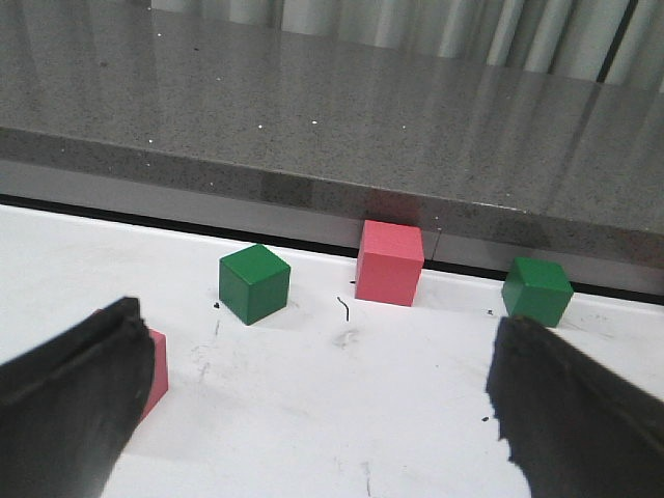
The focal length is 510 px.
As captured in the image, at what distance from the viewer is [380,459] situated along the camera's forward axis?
375mm

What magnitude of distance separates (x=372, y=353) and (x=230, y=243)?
20.8 cm

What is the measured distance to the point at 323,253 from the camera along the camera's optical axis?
57.6cm

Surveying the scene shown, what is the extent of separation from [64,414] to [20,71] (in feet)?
2.37

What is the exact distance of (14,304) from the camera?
45.3 centimetres

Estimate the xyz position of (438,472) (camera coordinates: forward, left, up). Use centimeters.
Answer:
(37.3, -7.7, -17.9)

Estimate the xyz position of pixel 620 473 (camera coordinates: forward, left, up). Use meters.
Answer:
(0.070, -0.039, -0.034)

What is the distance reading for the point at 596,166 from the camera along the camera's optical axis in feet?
2.16

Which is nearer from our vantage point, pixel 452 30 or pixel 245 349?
pixel 245 349

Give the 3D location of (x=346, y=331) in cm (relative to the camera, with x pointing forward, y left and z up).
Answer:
(48.0, -1.2, -9.9)

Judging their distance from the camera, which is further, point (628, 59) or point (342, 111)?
point (628, 59)

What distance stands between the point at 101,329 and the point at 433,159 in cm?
55.3

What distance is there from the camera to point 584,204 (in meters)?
0.56

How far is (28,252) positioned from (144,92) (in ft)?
0.82

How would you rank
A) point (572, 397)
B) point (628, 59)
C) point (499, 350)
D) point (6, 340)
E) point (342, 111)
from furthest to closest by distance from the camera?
1. point (628, 59)
2. point (342, 111)
3. point (6, 340)
4. point (499, 350)
5. point (572, 397)

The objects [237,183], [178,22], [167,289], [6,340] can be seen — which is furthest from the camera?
[178,22]

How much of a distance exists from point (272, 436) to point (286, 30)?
2.894 ft

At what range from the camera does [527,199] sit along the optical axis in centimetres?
55.1

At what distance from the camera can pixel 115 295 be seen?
0.48m

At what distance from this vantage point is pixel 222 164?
20.85 inches

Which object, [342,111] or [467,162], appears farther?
[342,111]

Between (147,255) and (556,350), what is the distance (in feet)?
1.65

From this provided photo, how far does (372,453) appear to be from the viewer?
1.239 ft
